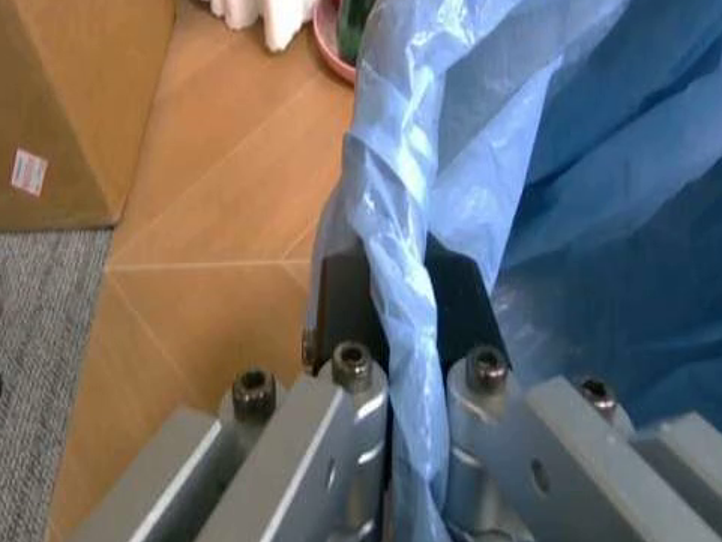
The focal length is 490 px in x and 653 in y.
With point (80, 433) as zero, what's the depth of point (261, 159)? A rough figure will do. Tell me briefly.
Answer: 16 centimetres.
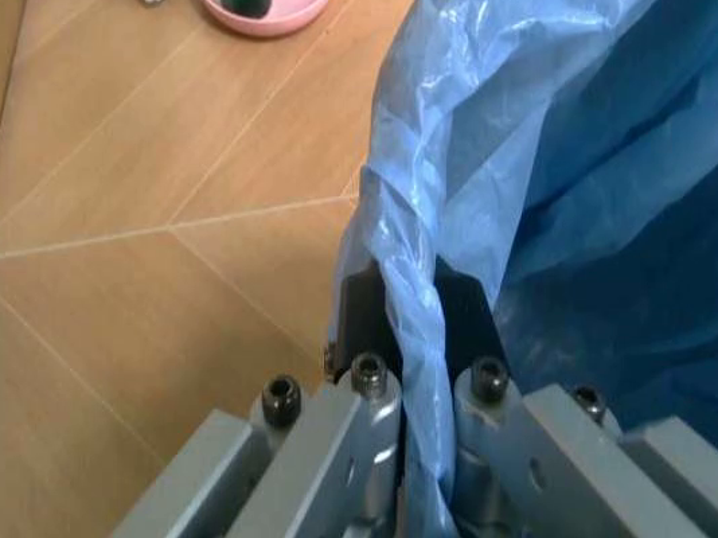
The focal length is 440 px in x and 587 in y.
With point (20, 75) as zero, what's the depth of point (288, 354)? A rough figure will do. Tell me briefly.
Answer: -9 centimetres.
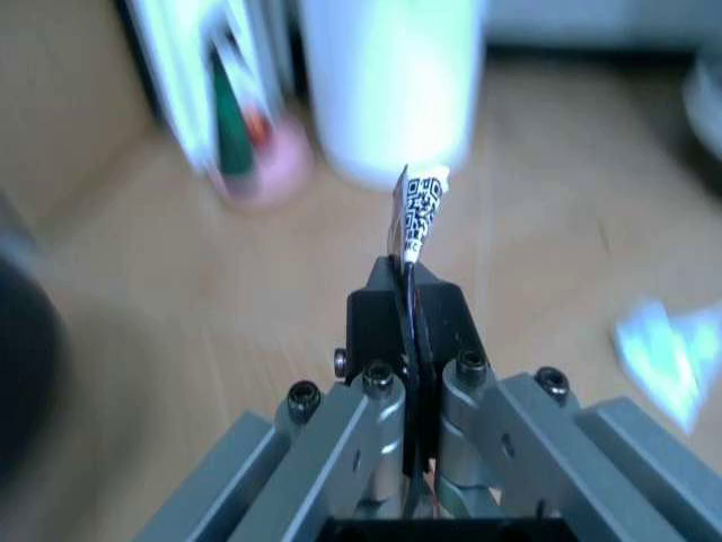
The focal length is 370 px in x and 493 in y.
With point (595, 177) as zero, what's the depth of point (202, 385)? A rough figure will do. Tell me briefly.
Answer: -18 centimetres.
